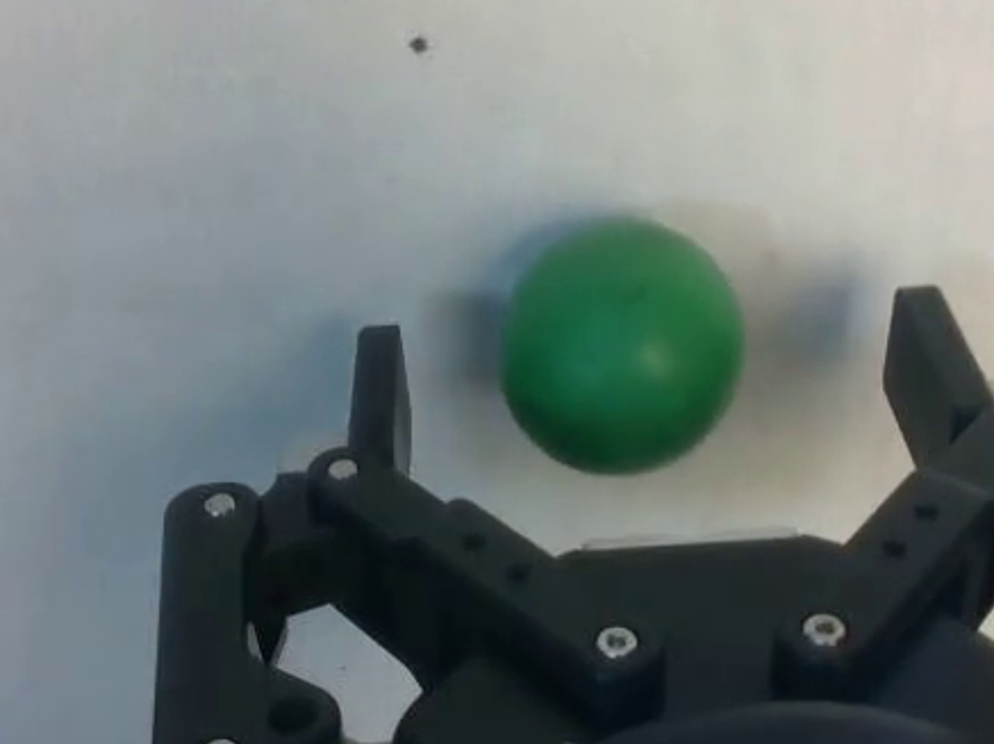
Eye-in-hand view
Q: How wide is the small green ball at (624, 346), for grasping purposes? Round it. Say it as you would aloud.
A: Four centimetres
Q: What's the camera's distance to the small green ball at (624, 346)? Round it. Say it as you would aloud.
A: Twenty-two centimetres
